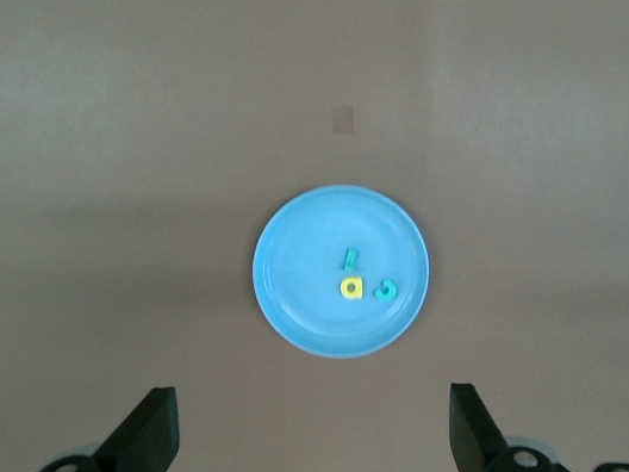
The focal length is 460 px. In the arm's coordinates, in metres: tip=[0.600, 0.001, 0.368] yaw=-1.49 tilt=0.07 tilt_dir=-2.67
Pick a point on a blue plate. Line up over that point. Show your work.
Blue plate: pixel (340, 267)
Spot straight below the gripper: (328, 228)
Gap right in the image ≈ 0.012 m
Gap up in the image ≈ -0.047 m
Image right, in the arm's axes = (cos(yaw), sin(yaw)) = (cos(-1.49), sin(-1.49)) = (0.081, -0.997)
Image up, in the arm's axes = (-sin(yaw), cos(yaw)) = (0.997, 0.081)
Move = gap right · image right + gap up · image up = 0.012 · (0.081, -0.997) + (-0.047) · (0.997, 0.081) = (-0.046, -0.016) m
New position = tip + move = (0.600, 0.001) + (-0.046, -0.016) = (0.554, -0.015) m
Distance to move = √((-0.046)² + (-0.016)²) = 0.049 m
Already lined up (within 0.02 m)? 0.049 ≥ 0.02, so no
